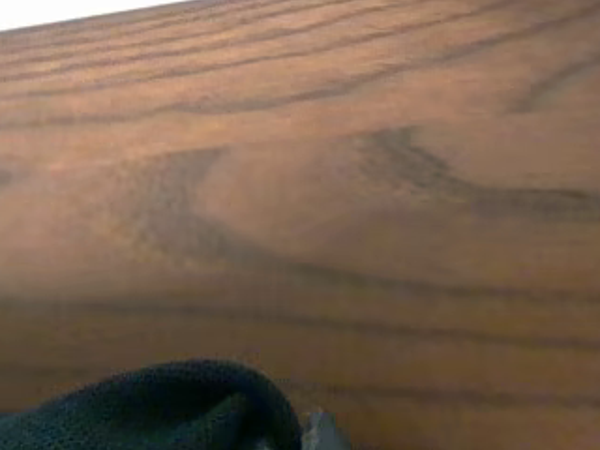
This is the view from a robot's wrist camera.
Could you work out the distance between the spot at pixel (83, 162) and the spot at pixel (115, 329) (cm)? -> 6.0
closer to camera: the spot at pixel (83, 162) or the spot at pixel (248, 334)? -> spot at pixel (248, 334)
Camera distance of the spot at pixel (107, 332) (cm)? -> 18.1
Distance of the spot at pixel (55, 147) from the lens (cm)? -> 20.9
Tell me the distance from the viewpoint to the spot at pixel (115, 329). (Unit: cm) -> 18.2
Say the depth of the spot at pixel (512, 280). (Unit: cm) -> 16.8
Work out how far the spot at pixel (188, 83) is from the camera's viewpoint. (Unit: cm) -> 21.0
